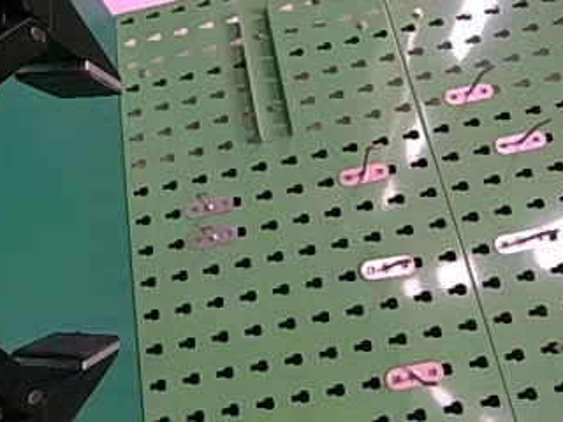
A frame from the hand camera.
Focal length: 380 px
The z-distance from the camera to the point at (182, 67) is 723 mm.
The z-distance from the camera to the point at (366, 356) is 551 mm.
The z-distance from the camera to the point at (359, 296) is 574 mm.
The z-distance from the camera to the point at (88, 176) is 543 mm.
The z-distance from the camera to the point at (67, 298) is 445 mm.
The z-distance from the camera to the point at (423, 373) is 533 mm.
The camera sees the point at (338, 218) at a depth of 608 mm.
